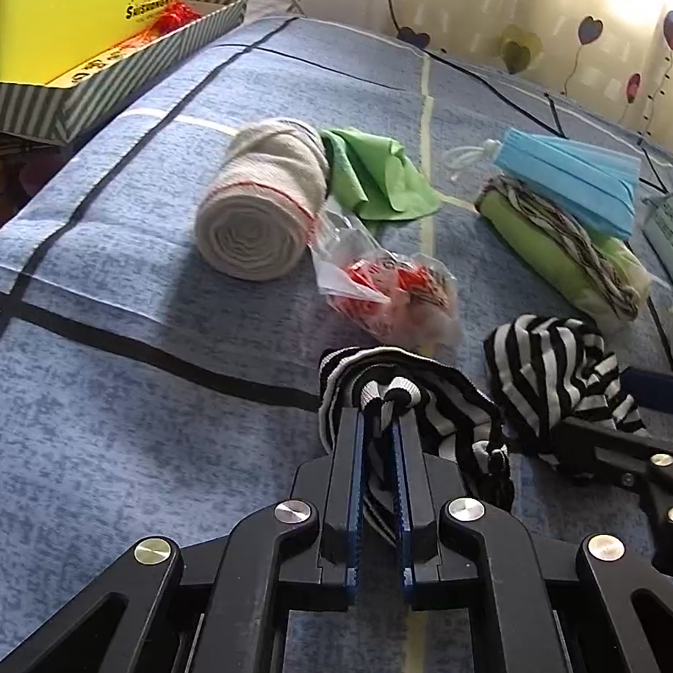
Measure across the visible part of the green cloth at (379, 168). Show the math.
Physical span ~ 4.2 cm
Endpoints: (379, 135), (381, 219)
Span in the image = sqrt((381 - 379)**2 + (219 - 135)**2) = 84 px
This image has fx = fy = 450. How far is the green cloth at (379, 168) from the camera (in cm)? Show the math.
Depth = focal length * physical span / span in the image = 450 * 4.2 / 84 = 22.5 cm
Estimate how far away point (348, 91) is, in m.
0.324
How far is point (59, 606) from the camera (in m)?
0.080
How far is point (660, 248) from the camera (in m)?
0.316
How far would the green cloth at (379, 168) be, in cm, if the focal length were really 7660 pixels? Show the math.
Depth = focal length * physical span / span in the image = 7660 * 4.2 / 84 = 383.0 cm
